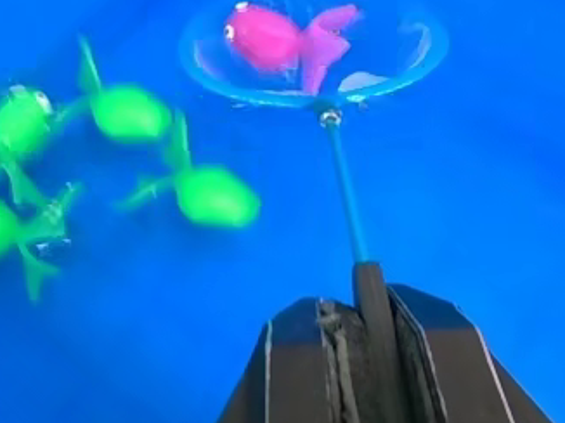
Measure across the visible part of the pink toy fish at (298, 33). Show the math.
Real size ≈ 3.6 cm
Edges: (237, 3), (341, 55)
Size in the image = sqrt((341 - 237)^2 + (55 - 3)^2) = 116 px
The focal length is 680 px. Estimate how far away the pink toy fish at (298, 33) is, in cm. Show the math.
Depth = focal length * real size / size in the image = 680 * 3.6 / 116 = 21.1 cm
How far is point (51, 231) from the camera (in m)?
0.21
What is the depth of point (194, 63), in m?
0.20
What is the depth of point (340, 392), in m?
0.07
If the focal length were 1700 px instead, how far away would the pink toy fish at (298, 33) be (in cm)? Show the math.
Depth = focal length * real size / size in the image = 1700 * 3.6 / 116 = 52.8 cm
